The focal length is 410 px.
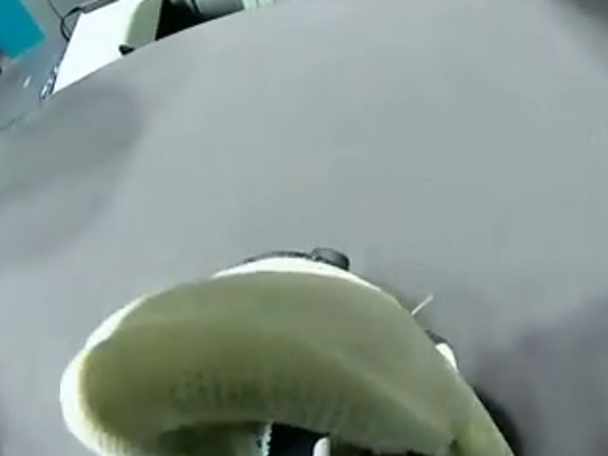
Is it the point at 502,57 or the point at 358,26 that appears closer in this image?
the point at 502,57

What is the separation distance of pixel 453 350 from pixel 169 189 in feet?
0.48

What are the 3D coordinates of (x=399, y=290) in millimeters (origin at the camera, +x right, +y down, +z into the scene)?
(36, 24, 154)

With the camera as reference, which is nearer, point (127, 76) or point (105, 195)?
point (105, 195)

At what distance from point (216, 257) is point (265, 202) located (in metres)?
0.03

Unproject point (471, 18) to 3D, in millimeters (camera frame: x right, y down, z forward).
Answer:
(94, -137, 219)

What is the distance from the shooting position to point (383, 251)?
162mm

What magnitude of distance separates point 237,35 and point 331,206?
14.2 cm

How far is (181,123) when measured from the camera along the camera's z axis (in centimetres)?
21.2

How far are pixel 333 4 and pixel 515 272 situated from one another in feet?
0.66

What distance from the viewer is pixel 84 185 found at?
209 millimetres

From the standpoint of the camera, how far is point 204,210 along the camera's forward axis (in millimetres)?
185

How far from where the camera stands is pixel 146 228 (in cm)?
18.7

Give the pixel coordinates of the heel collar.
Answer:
(255,359)

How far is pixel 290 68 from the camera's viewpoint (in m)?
0.22

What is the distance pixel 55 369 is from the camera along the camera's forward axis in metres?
0.17

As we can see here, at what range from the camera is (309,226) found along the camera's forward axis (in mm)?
172

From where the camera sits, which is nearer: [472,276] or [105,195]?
[472,276]
